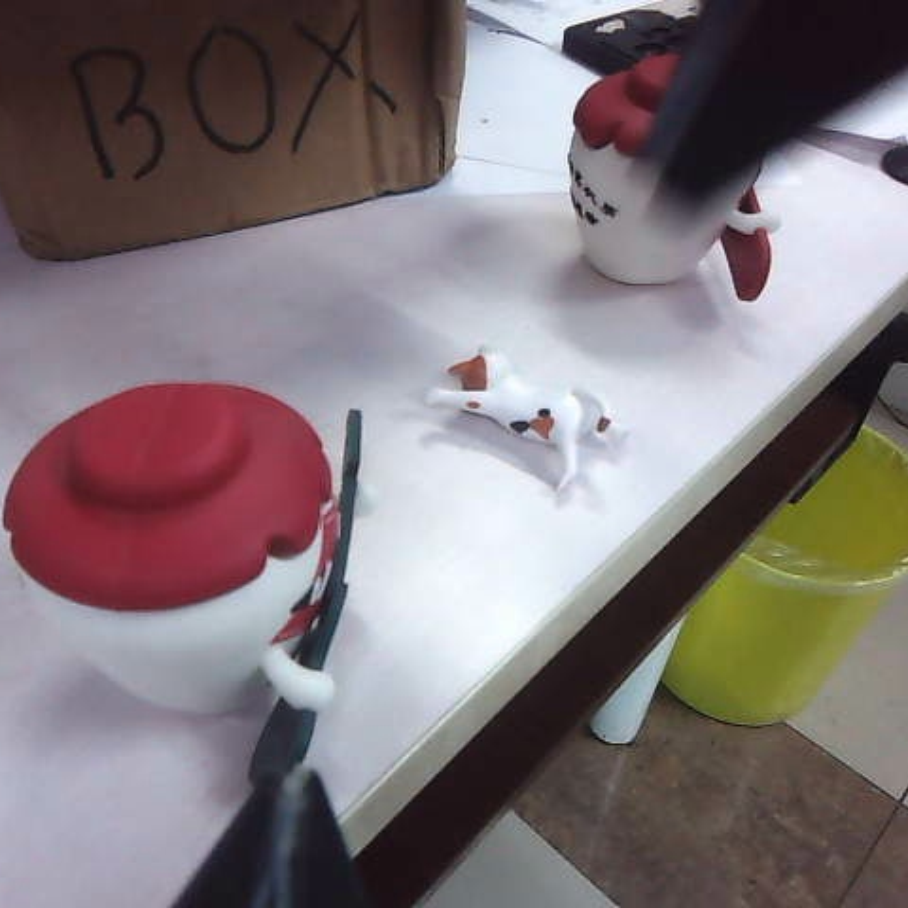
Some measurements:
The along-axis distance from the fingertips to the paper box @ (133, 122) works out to 279 mm.
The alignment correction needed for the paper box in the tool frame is 86 mm left and 32 mm up.
